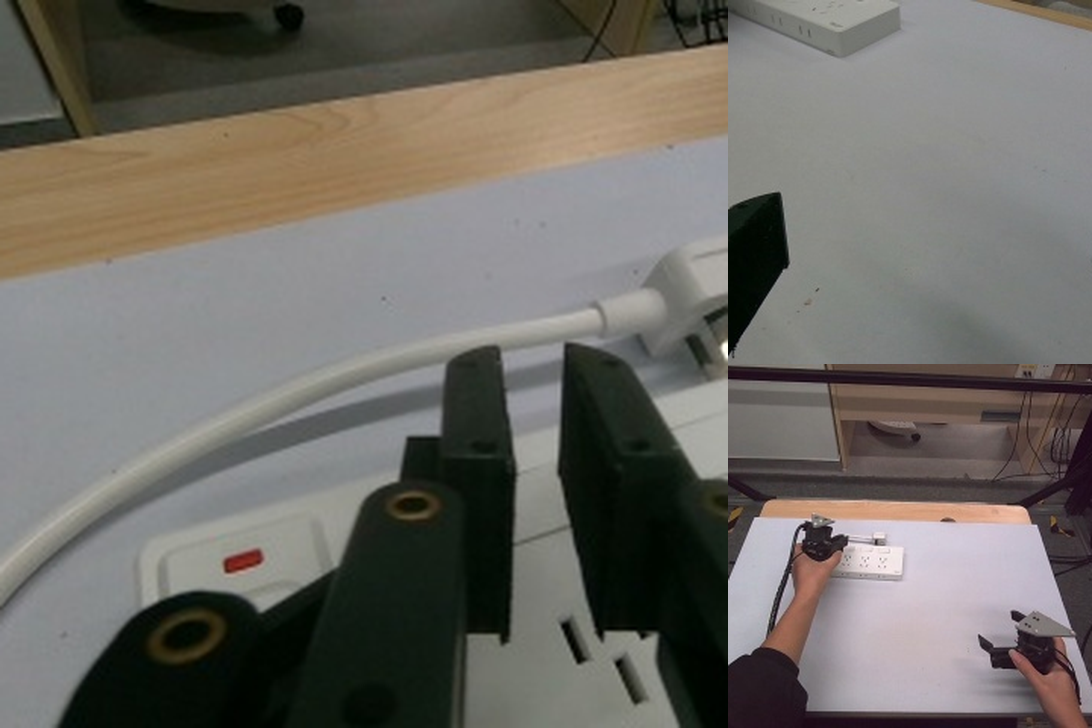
camera to the spot at (25, 77) distance pls
Options: 91.6in | 24.4in | 47.2in
-> 47.2in
When you look at this photo, can you tell me which of the two, the spot at (405, 74) or the spot at (307, 192), is positioned farther away from the camera that took it?
Options: the spot at (307, 192) | the spot at (405, 74)
-> the spot at (405, 74)
What's the range from the camera to the spot at (553, 681)?
Options: 4.3in | 7.4in
-> 4.3in
Which has the larger depth value, the spot at (459, 149) or the spot at (286, 547)?
Options: the spot at (286, 547) | the spot at (459, 149)
-> the spot at (459, 149)
For the log: distance between the spot at (405, 74) and the spot at (553, 681)?
Options: 40.1in | 60.3in
-> 60.3in
Need depth of the spot at (280, 211) from the camera.
Options: 10.0in | 5.2in
-> 10.0in
